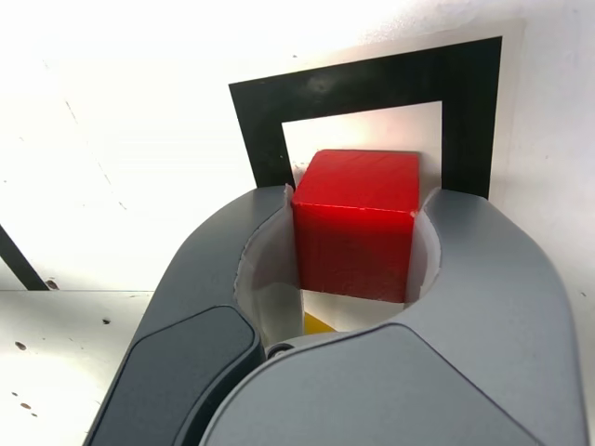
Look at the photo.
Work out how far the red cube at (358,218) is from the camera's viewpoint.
approx. 5 inches
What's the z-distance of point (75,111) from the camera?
approx. 6 inches
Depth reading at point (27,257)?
approx. 9 inches
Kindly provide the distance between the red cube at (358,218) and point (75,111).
approx. 5 inches
